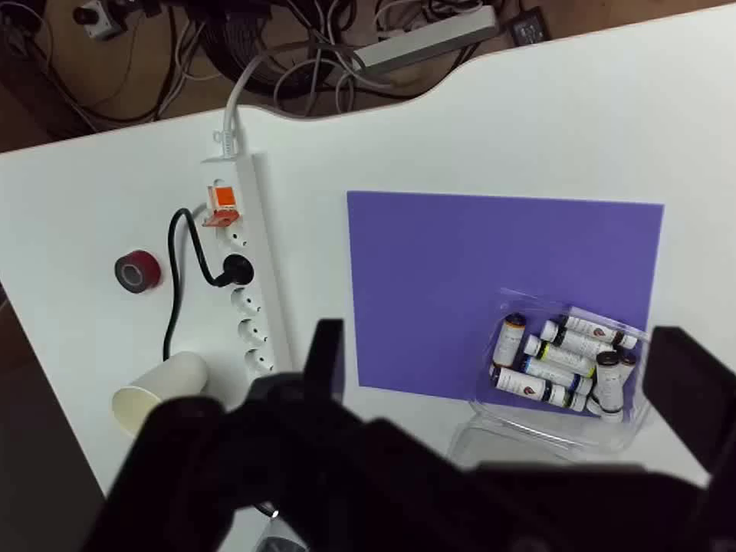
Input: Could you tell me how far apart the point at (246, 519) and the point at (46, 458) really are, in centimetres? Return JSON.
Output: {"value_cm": 88.5}
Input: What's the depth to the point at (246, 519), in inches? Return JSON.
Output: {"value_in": 34.9}
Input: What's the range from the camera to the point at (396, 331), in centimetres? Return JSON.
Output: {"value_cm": 67.9}
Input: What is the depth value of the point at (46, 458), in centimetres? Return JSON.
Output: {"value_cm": 149.3}
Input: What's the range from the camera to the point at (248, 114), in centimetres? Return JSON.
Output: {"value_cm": 62.6}
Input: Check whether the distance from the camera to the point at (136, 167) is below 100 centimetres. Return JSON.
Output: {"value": true}
